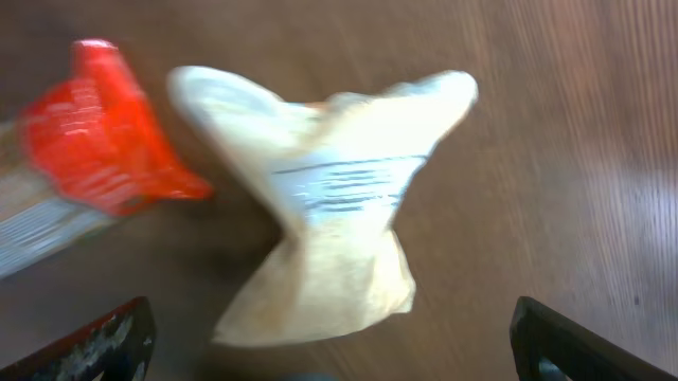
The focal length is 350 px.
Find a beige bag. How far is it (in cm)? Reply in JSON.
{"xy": [328, 159], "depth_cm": 14.2}
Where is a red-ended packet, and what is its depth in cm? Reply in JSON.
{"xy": [90, 164], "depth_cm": 18.4}
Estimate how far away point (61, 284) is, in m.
0.303
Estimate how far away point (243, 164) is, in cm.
14.6
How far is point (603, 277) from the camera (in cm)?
25.4
